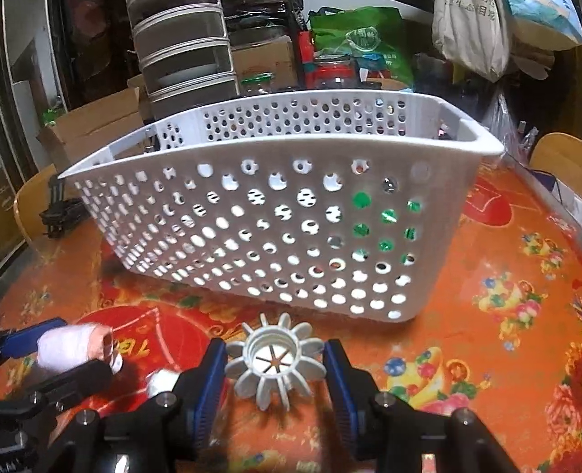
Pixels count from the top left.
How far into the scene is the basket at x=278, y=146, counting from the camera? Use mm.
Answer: 103
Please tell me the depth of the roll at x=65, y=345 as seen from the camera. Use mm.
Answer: 113
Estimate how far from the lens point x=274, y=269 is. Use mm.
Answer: 156
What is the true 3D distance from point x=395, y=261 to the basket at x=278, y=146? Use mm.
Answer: 74
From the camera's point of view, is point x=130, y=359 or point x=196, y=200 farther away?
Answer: point x=130, y=359
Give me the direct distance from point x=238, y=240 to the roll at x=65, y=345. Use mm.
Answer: 123
